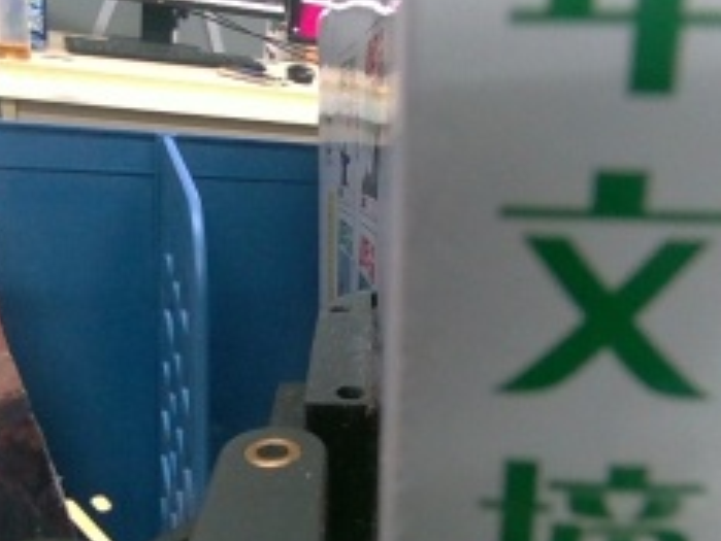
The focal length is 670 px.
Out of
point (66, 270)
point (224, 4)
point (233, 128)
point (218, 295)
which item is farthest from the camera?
point (224, 4)

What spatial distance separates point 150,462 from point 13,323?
0.235 ft

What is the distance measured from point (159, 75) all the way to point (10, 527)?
4.317ft

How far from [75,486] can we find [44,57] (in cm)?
130.3

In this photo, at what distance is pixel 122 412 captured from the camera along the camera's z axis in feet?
0.76

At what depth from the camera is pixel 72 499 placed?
239mm

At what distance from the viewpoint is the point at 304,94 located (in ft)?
4.60

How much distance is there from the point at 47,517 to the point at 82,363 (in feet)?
0.16

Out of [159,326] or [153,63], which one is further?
[153,63]

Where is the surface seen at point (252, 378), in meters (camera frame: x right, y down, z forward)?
(-0.040, 0.041, 0.247)

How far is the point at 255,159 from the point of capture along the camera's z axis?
8.64 inches

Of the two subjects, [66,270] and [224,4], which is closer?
[66,270]

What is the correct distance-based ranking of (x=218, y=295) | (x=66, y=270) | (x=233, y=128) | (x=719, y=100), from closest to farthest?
(x=719, y=100), (x=66, y=270), (x=218, y=295), (x=233, y=128)

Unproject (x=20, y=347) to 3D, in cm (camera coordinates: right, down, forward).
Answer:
(-10.8, 2.5, 21.1)

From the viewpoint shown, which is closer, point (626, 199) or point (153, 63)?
point (626, 199)

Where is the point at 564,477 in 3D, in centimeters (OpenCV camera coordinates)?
(1.4, 1.4, 4.4)

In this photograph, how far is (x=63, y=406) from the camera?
8.81 inches

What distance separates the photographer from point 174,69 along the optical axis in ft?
4.74

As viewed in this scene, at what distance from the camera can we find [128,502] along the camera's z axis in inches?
9.71

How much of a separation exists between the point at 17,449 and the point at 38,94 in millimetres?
1207

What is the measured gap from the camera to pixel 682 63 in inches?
1.49

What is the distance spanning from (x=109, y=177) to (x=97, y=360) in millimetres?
62

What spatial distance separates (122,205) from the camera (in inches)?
8.19
